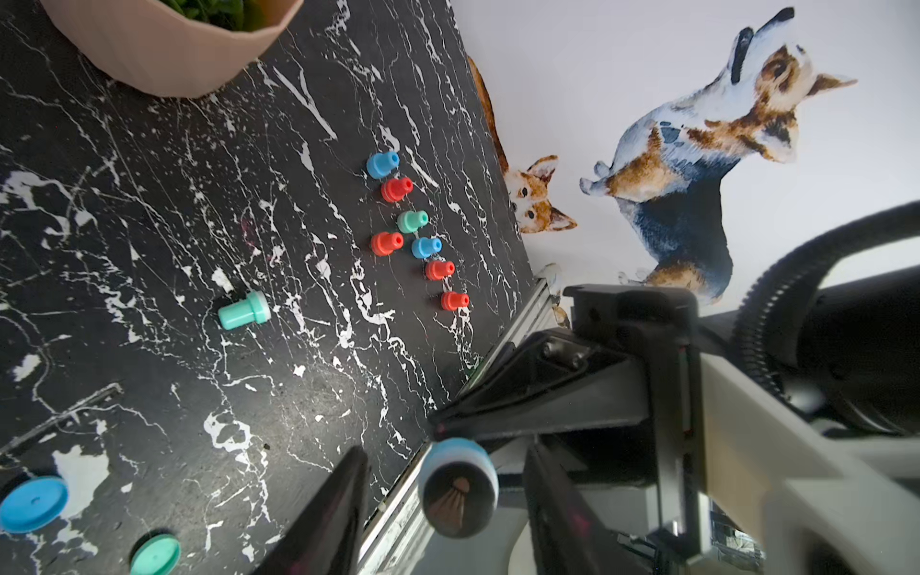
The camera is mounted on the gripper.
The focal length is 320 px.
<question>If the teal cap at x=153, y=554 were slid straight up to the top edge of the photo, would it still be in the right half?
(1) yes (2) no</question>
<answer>(2)</answer>
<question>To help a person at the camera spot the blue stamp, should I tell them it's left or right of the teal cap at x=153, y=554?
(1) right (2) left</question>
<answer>(1)</answer>
